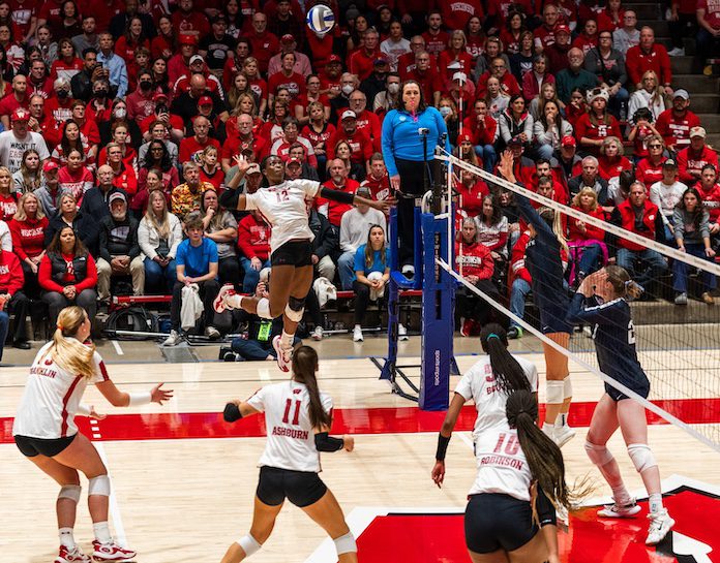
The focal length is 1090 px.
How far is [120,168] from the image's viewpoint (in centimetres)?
1509

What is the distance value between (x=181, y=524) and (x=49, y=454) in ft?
4.32

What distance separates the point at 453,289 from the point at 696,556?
4.37m

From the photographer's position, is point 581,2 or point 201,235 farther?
point 581,2

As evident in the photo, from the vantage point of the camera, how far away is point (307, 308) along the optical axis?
14.3 metres

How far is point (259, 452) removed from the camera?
9.64 metres

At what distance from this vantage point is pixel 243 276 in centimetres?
1477

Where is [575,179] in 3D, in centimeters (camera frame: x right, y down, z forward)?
(317, -151, 1598)

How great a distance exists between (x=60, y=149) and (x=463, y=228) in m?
5.76

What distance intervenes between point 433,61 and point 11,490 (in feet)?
36.7

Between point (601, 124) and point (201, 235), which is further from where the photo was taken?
point (601, 124)

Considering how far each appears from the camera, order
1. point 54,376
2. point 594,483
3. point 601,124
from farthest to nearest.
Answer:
point 601,124 → point 594,483 → point 54,376

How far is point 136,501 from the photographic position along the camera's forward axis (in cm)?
838

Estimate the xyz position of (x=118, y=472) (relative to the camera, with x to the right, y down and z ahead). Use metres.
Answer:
(-2.01, 1.59, 9.05)

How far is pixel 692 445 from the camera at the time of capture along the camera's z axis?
9828 mm

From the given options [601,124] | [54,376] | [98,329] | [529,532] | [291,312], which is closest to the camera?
[529,532]

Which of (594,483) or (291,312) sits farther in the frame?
(291,312)

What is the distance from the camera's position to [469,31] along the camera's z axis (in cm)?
1858

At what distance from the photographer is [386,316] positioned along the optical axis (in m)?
15.0

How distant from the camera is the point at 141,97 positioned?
16.5m

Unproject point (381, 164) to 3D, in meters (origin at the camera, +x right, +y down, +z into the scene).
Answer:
(0.30, -1.67, 15.50)

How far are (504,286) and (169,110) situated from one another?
5.83 metres

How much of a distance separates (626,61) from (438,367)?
970 centimetres
